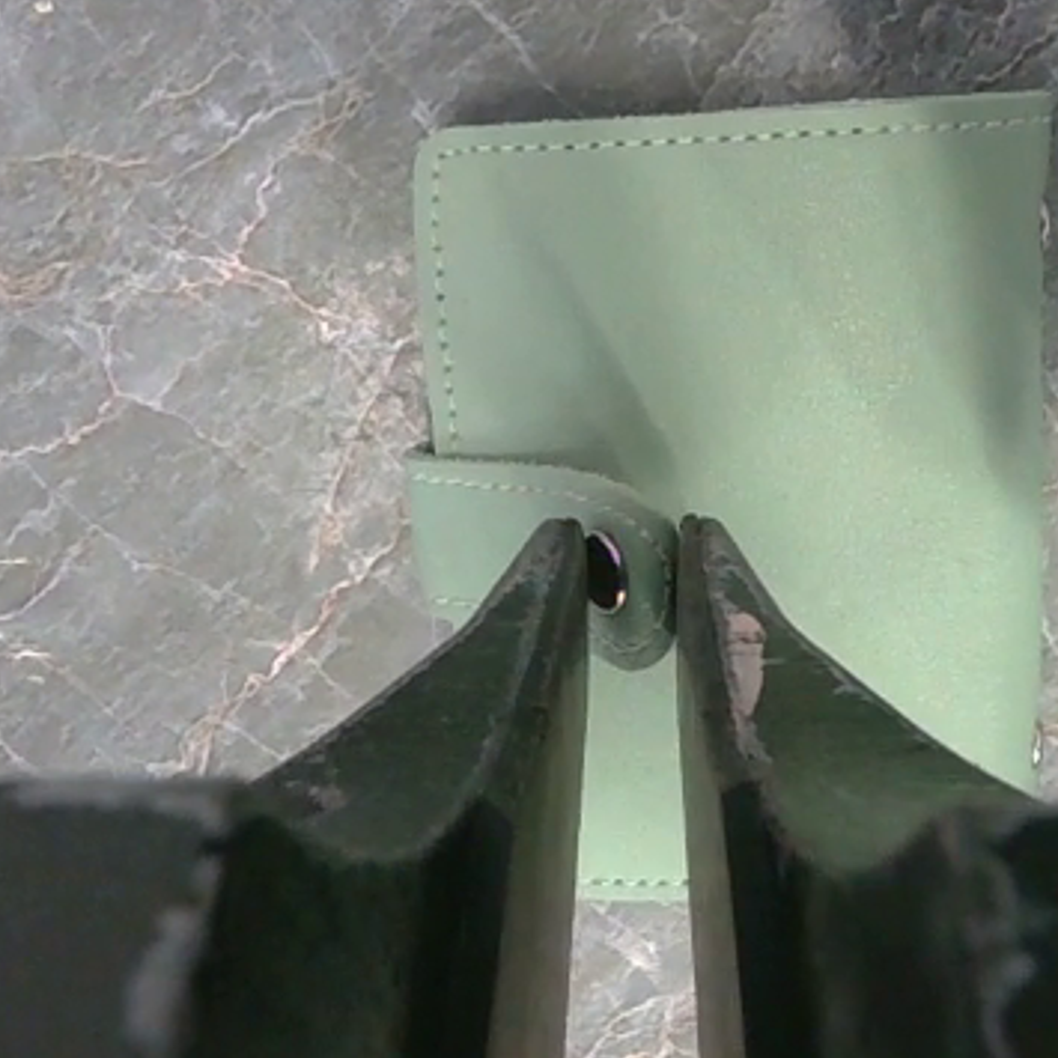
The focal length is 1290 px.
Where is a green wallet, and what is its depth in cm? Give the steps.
Location: (734, 296)
Edge pixels: (434, 431), (1042, 441)
Apparent size = √((1042 - 434)² + (441 - 431)²) = 608 px
Real size ≈ 7.7 cm
Depth = focal length × real size / apparent size = 1290 × 7.7 / 608 = 16.3 cm
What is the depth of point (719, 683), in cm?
9.5
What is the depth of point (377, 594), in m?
0.183
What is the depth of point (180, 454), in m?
0.178
